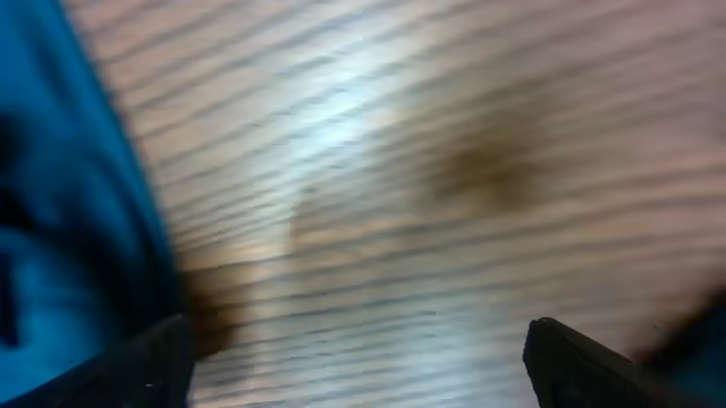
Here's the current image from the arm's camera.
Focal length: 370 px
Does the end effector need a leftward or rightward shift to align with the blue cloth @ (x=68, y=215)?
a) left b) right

a) left

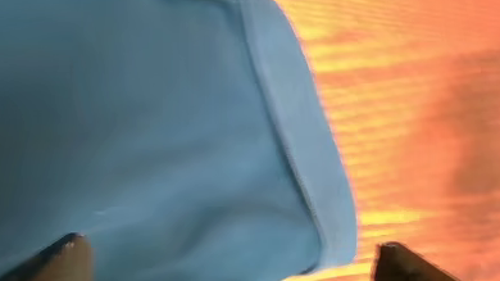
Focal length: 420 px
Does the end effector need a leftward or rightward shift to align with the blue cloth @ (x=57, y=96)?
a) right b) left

b) left

